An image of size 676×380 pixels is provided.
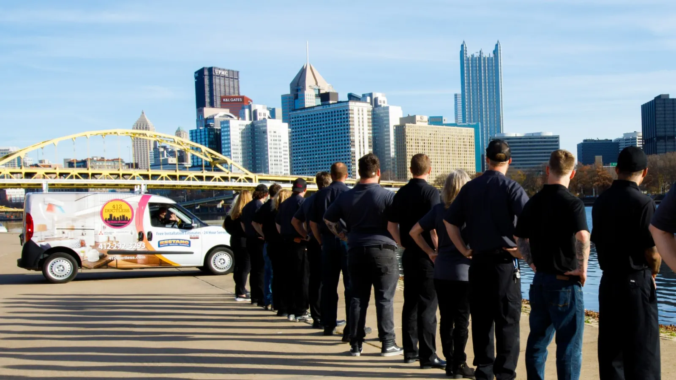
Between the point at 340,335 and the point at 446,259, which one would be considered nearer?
the point at 446,259

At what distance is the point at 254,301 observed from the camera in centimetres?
975

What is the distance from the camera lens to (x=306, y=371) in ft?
18.6

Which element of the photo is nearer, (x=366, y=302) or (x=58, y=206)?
(x=366, y=302)

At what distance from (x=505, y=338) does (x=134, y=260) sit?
974 centimetres

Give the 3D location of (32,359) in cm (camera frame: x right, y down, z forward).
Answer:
(-289, 161, 646)

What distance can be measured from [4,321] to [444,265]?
20.4ft

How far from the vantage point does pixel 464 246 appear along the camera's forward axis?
5.17 meters

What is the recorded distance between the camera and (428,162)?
5.87 metres

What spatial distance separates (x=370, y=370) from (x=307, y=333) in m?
1.85

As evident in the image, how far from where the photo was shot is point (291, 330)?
759 cm

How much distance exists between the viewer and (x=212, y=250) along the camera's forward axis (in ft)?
45.0

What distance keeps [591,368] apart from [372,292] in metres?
6.72

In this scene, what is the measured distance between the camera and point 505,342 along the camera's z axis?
4820 mm

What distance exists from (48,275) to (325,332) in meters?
7.66

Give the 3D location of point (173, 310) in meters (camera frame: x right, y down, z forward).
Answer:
(-2.25, 1.66, 9.36)

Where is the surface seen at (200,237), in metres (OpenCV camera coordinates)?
(-2.72, 0.94, 13.54)

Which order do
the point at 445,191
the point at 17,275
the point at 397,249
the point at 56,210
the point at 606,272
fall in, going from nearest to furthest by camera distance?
the point at 606,272, the point at 445,191, the point at 397,249, the point at 56,210, the point at 17,275

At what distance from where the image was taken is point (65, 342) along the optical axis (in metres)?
7.29

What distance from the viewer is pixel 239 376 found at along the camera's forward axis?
564cm

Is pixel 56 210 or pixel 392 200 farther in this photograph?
pixel 56 210

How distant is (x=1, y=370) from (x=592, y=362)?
510 cm

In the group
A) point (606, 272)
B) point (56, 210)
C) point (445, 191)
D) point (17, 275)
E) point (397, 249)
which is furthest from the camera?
point (17, 275)
